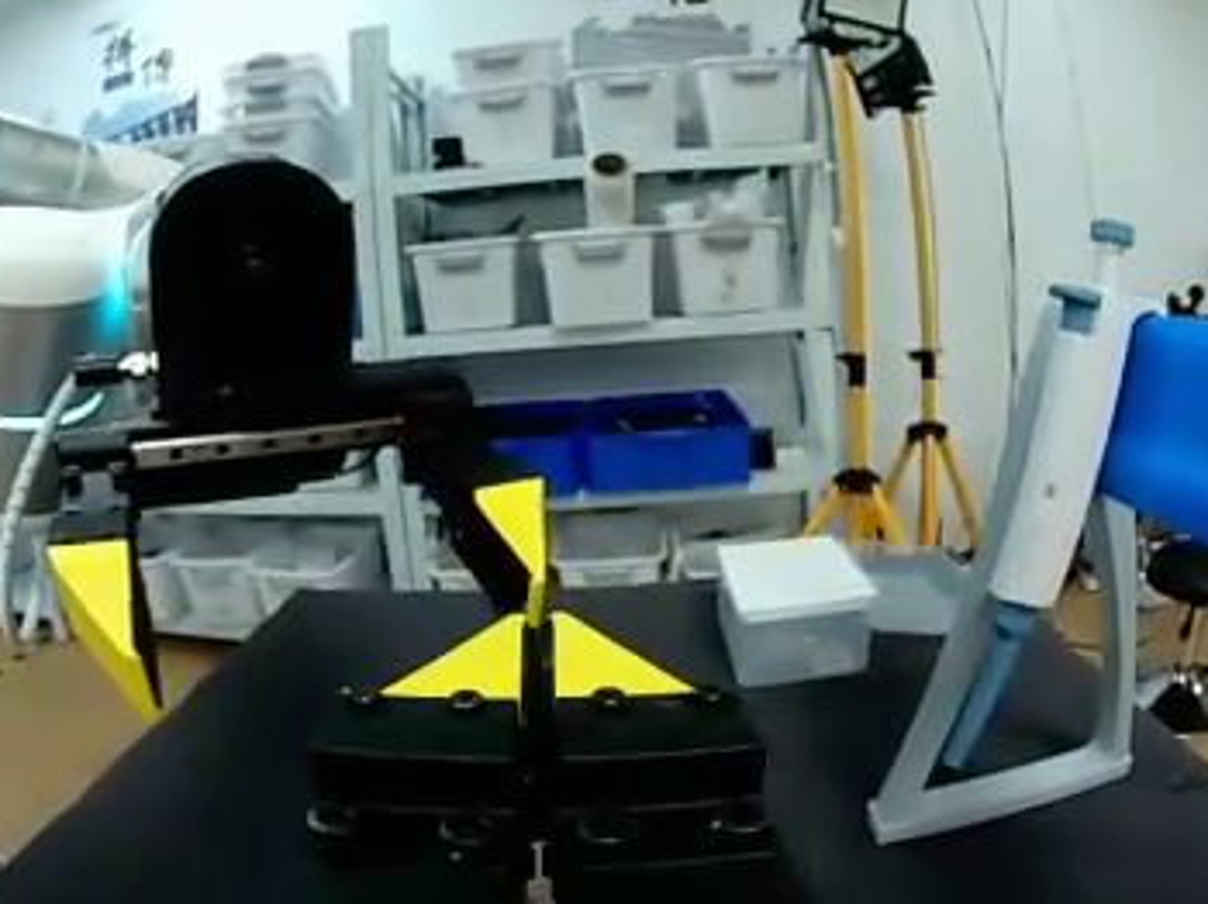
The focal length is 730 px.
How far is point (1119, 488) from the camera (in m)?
0.199
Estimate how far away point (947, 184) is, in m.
2.155
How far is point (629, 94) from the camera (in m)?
1.779
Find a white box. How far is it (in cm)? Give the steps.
Pixel: (591, 267)
Edges: (547, 277), (650, 277)
Size in pixels = 650 - 547 = 103 px
True size ≈ 24.7 cm
Depth = focal length * true size / size in pixels = 730 * 24.7 / 103 = 175.1 cm
